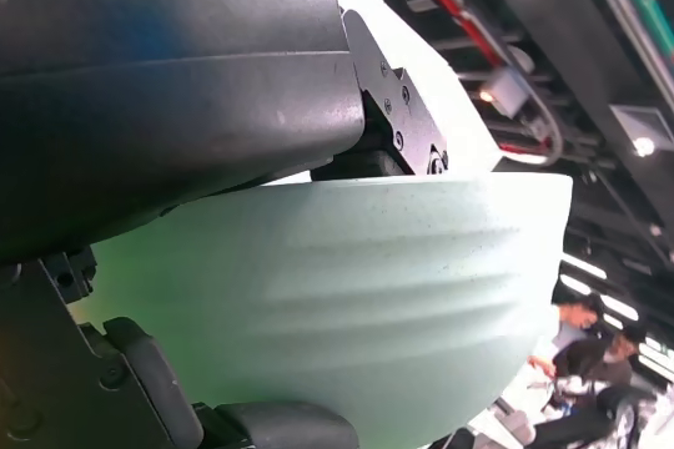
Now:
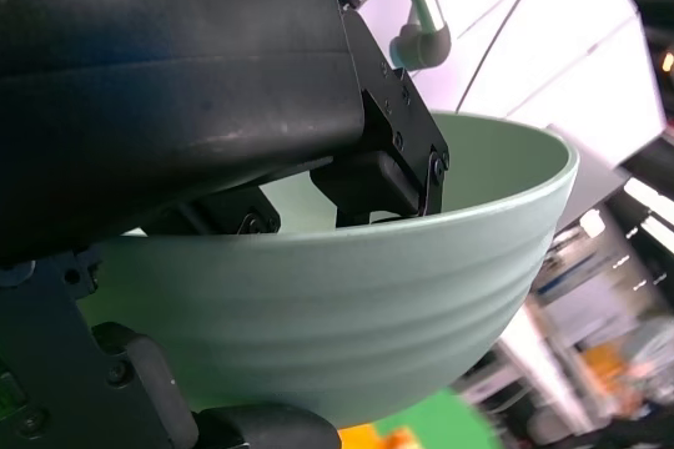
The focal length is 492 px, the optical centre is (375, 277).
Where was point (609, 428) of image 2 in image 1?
[537, 438]
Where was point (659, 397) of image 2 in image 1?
[570, 394]
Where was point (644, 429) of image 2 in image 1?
[567, 430]
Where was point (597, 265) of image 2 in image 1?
hidden
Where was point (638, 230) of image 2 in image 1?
hidden
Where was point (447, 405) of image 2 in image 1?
out of view
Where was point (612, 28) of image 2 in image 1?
[430, 80]
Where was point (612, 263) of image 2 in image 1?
hidden
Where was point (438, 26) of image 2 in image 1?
hidden
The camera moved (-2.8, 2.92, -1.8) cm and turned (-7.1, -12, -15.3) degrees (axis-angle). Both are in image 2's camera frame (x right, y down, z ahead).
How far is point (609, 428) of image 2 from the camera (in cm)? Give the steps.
In image 1: (537, 438)
Lens distortion: small
With the camera's turn undone = (537, 438) rotated by (7.1, 12, 15.3) degrees = (607, 436)
Shift in y = 436 − 428 = 8 px, too small to triangulate
Depth by eye ≈ 215.4 cm
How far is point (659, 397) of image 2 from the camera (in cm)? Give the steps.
In image 1: (570, 394)
Lens distortion: small
With the camera's turn undone = (570, 394) rotated by (7.1, 12, 15.3) degrees = (658, 405)
Shift in y = 405 − 397 = 8 px, too small to triangulate
Depth by eye ≈ 236.0 cm
